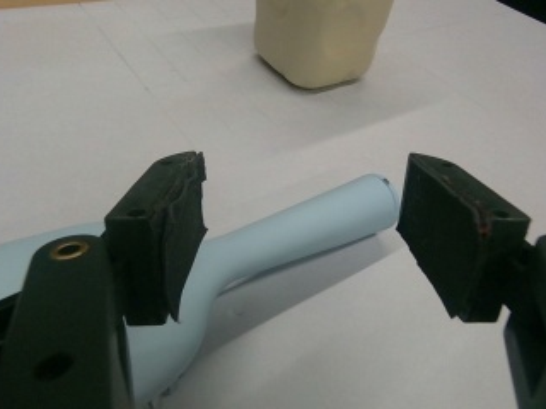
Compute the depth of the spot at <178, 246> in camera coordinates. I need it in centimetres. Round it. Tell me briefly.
The camera is separated from the spot at <178, 246> by 9 centimetres.

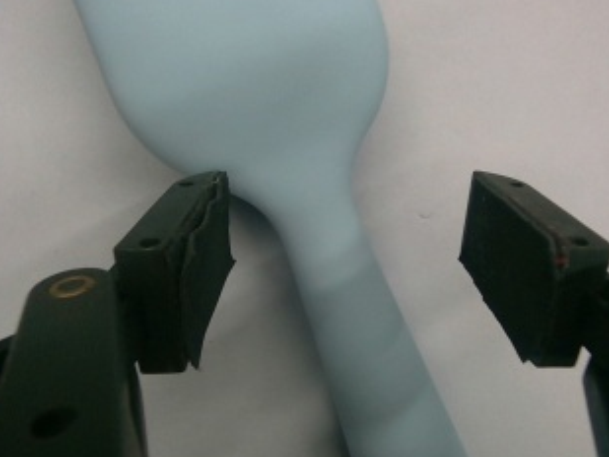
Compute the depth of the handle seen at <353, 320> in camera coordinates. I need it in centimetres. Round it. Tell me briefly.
The camera is separated from the handle seen at <353, 320> by 10 centimetres.

